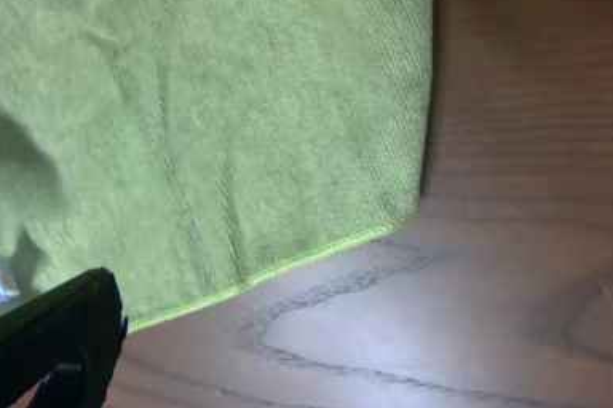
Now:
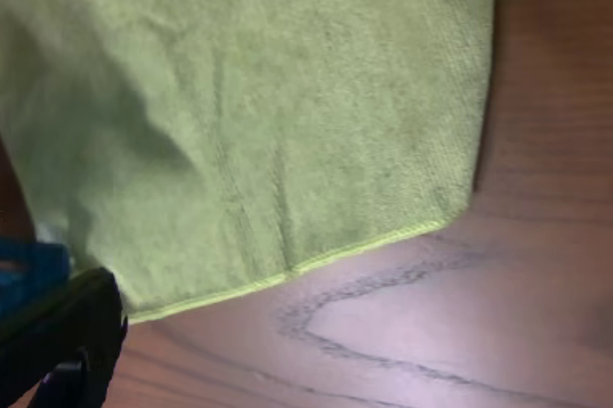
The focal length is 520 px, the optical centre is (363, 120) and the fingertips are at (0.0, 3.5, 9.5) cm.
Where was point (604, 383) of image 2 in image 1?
[553, 377]
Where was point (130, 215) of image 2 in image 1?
[76, 236]
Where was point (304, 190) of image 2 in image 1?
[254, 201]
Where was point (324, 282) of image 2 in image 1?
[278, 293]
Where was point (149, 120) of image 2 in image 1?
[93, 136]
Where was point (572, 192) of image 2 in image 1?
[515, 191]
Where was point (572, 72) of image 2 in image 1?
[510, 75]
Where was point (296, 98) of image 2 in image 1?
[242, 108]
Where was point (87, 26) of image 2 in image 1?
[24, 41]
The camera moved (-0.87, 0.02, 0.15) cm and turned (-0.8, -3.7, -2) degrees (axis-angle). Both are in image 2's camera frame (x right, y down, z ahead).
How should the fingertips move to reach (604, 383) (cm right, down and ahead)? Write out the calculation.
In image 1: (553, 377)
Lens distortion: small
Corrected for the turn = (553, 377) rotated by (0.8, 3.7, 2) degrees = (581, 382)
Disparity in x = 581 - 604 = -23 px
Pixels from centre = 581 - 363 = 218 px
Depth = (focal length * move right - pixels from centre * move ahead) / disparity = (520 * (-0.87) - 218 * 0.15) / (-23) = (-452.4 - 32.7) / (-23) = -485.1 / (-23) = 21.1 cm
Right of the camera: about 9.9 cm
Down from the camera: about 10.8 cm
From the fingertips = (right, down, depth) - fingertips = (9.9, 10.8, 21.1) - (0.0, 3.5, 9.5) = (9.9, 7.3, 11.6) cm
Is that point where the fingertips would close? no
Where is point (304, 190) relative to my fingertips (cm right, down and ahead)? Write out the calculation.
In image 1: (254, 201)
Lens distortion: small
Corrected for the turn = (254, 201) rotated by (0.8, 3.7, 2) degrees = (286, 189)
Disparity in x = 286 - 304 = -18 px
Pixels from centre = 286 - 363 = -77 px
Depth = (focal length * move right - pixels from centre * move ahead) / disparity = (520 * (-0.87) - (-77) * 0.15) / (-18) = (-452.4 - (-11.55)) / (-18) = -440.85 / (-18) = 24.5 cm
Right of the camera = (x - centre x) * depth / focal length = (304 - 363) * 24.5 / 520 = -2.8 cm
Down from the camera = (y - centre y) * depth / focal length = (190 - 120) * 24.5 / 520 = 3.3 cm
From the fingertips = (right, down, depth) - fingertips = (-2.8, 3.3, 24.5) - (0.0, 3.5, 9.5) = (-2.8, -0.2, 15.0) cm
Is that point where the fingertips would close? no
